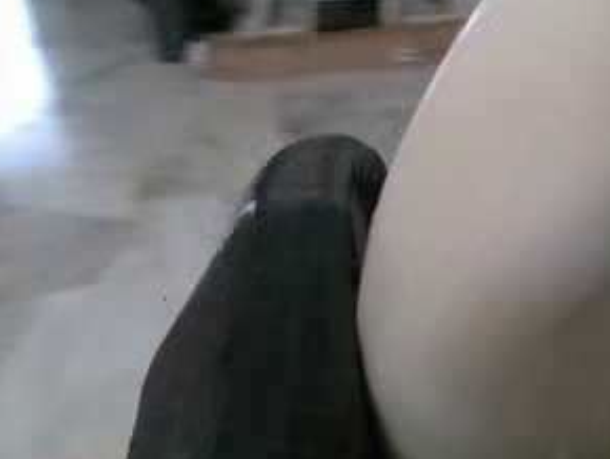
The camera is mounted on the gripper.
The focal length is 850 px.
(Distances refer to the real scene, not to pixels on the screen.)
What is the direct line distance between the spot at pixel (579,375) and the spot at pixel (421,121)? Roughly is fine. 2 cm
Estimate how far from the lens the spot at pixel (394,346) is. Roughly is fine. 6 cm
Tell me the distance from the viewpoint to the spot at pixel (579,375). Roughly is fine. 6 cm
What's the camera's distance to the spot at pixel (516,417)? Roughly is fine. 6 cm
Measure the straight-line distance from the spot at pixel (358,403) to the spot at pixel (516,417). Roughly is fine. 1 cm
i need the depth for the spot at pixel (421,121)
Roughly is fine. 6 cm
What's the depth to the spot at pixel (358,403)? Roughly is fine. 6 cm
